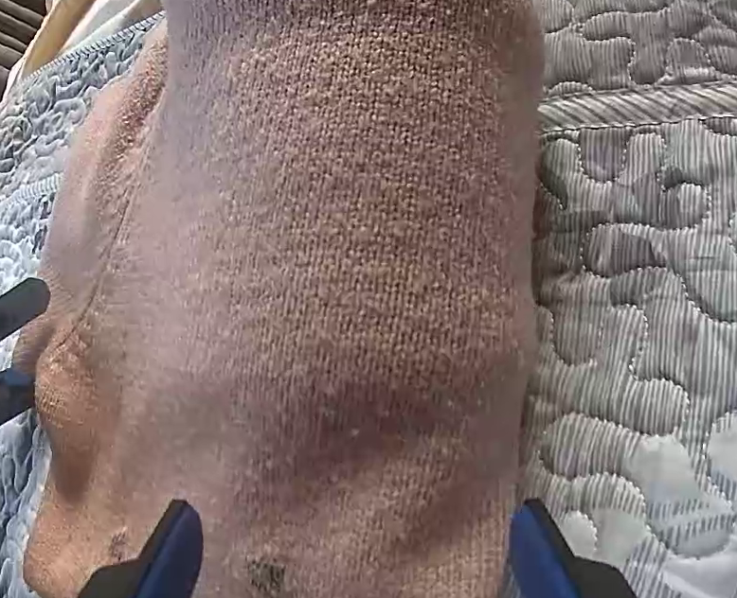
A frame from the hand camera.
Query: Calculate the distance from point (277, 272) to point (565, 47). Answer in inches. No need to be exact. Write numbers in words.
Result: Seven inches
Query: Give me the depth of point (456, 73). Answer in inches. No need to be exact. Write numbers in words.
Result: Seven inches
Query: Compute the depth of point (565, 47) in camera coordinates. Answer in inches. No need to be exact. Write numbers in words.
Result: Ten inches
Query: Which is farther away in this picture, point (4, 188) or point (399, 184)?
Result: Point (4, 188)
